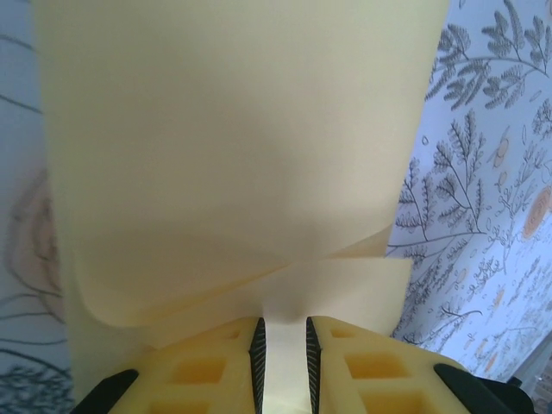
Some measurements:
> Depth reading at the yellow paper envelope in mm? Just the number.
68
